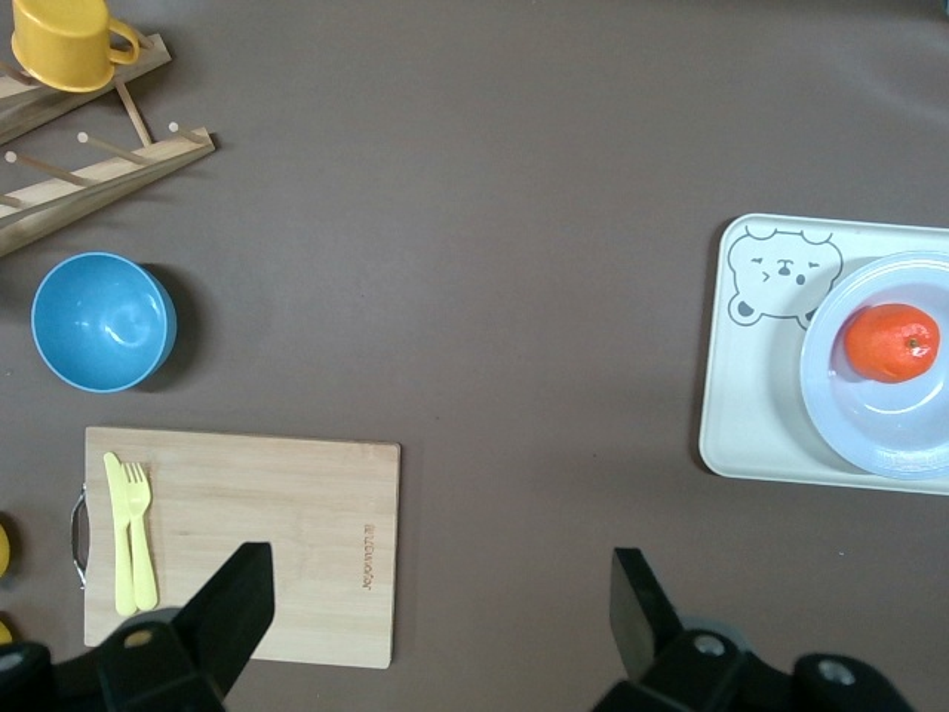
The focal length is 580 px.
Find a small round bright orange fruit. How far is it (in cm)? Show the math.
Pixel: (891, 340)
Edges: (891, 304), (891, 383)
Size in the image = 383 - 304 = 79 px
True size: about 7.5 cm
Distance = focal length * true size / size in the image = 580 * 7.5 / 79 = 55.1 cm
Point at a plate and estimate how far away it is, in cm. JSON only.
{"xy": [887, 429], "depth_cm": 58.2}
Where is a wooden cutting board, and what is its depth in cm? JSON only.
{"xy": [315, 497], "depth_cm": 59.1}
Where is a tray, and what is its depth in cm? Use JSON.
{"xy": [756, 433], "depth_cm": 58.6}
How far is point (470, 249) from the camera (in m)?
0.588
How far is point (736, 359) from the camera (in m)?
0.584
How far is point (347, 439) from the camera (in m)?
0.600
